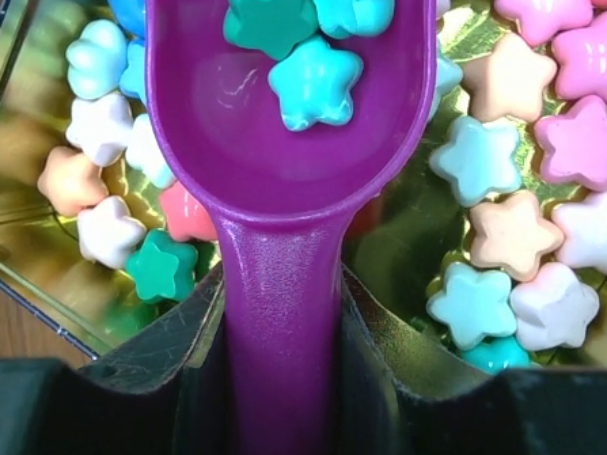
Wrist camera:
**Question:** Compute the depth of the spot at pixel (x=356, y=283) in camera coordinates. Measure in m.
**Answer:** approximately 0.126 m

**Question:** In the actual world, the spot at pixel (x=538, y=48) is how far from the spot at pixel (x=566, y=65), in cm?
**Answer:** approximately 0.9 cm

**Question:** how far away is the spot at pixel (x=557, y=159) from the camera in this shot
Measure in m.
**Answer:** approximately 0.139 m

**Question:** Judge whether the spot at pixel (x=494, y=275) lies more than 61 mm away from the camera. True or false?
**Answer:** true

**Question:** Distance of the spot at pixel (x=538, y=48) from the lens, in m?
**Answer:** approximately 0.142 m

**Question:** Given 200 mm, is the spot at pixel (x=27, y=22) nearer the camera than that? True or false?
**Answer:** true

